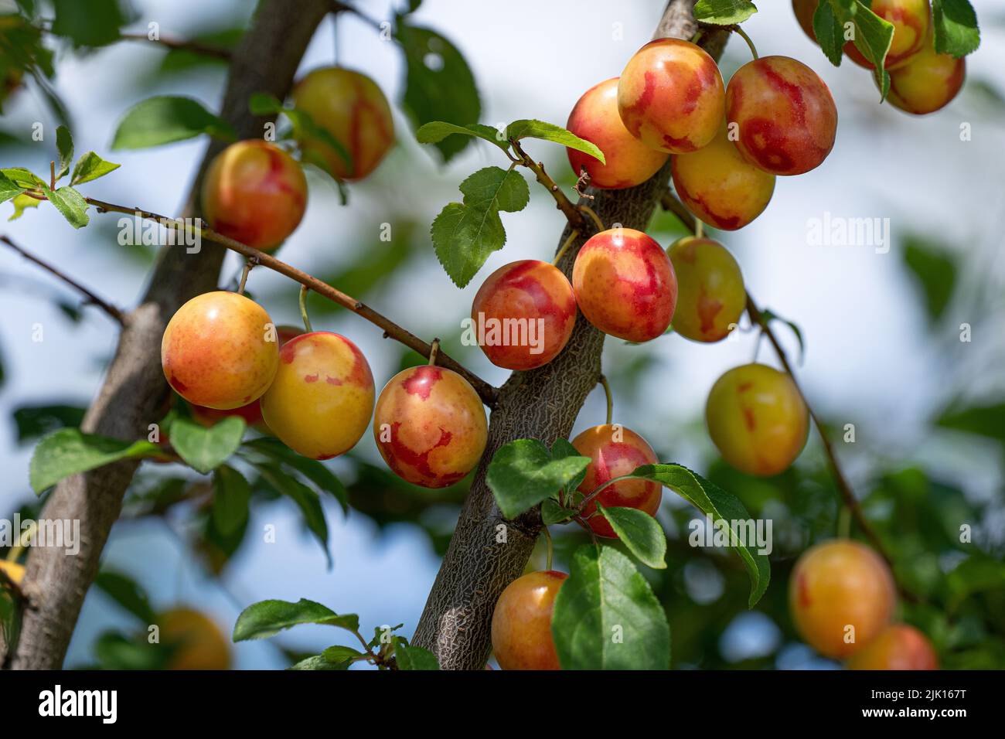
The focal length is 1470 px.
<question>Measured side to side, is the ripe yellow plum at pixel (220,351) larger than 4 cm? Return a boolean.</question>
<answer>False</answer>
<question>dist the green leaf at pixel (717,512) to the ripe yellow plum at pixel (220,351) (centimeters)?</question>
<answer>~12.7 cm</answer>
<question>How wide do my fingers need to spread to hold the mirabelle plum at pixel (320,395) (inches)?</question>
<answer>Around 1.1 in, I'd say.</answer>
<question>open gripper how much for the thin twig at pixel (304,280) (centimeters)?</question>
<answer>Best guess: 0.3 cm.</answer>
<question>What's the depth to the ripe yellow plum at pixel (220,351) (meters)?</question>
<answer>0.359 m from the camera.</answer>
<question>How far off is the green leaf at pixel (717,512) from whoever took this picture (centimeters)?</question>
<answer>I'd estimate 35.2 cm.</answer>
